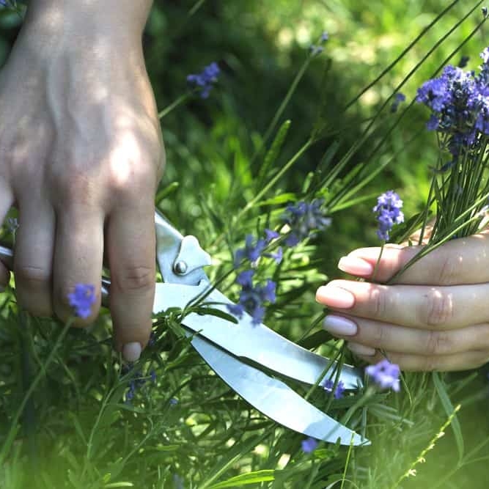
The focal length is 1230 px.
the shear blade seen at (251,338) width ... 19 millimetres.
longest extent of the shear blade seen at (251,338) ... 117 millimetres.
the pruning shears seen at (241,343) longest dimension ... 218 millimetres.
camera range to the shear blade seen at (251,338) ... 642 millimetres.
